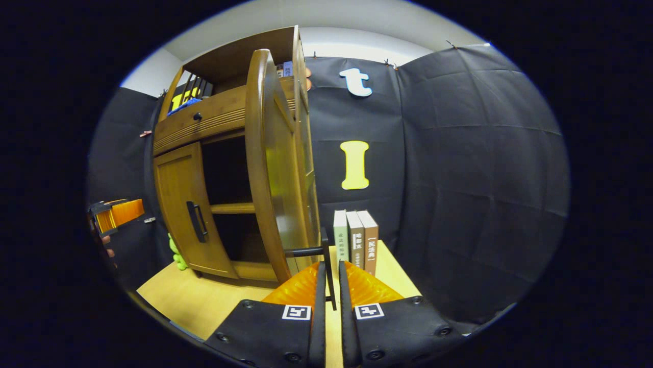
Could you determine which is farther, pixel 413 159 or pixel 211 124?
pixel 413 159

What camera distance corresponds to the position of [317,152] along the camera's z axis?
913mm

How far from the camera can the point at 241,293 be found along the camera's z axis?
43.4cm

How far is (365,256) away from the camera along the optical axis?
466 mm

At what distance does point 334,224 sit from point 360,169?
556mm

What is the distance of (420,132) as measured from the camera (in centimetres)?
83.6

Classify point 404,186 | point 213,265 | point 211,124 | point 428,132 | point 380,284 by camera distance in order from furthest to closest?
point 404,186, point 428,132, point 213,265, point 211,124, point 380,284

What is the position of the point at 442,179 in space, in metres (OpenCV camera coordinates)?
(0.622, -0.055, 0.725)

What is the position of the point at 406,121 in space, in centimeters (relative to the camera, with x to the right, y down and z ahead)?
(53.1, -50.6, 91.9)

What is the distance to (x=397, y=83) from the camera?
35.31 inches

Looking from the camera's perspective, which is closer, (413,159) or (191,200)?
(191,200)

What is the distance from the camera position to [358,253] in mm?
477

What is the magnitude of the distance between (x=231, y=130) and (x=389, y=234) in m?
1.14

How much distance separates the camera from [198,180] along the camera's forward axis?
356 mm

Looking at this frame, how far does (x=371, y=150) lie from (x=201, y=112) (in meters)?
0.89

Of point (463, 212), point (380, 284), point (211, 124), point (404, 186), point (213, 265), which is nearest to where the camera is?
point (380, 284)

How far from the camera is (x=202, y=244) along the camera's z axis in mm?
390

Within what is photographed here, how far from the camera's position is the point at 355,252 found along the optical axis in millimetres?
477

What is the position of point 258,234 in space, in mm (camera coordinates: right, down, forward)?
(-380, 288, 808)

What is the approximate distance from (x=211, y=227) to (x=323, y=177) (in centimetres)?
68.0

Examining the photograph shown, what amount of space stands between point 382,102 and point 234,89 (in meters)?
0.92

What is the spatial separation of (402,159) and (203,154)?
1060 mm

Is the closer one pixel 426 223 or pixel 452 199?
pixel 452 199
